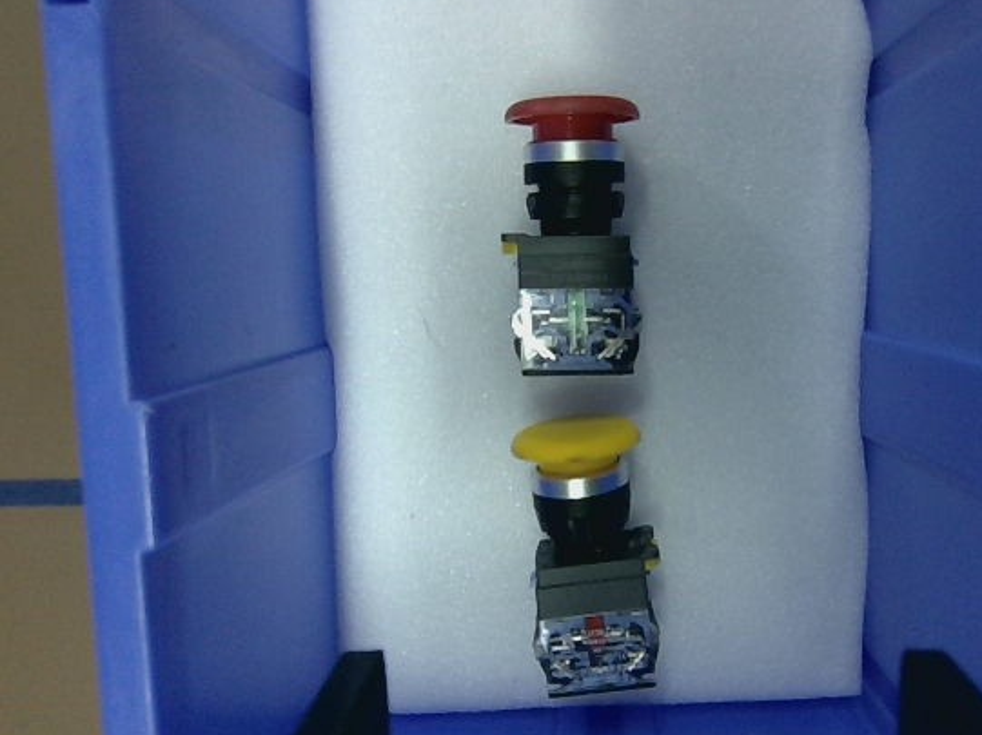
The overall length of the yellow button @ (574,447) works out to 36 mm.
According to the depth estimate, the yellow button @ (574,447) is 242 mm from the camera.
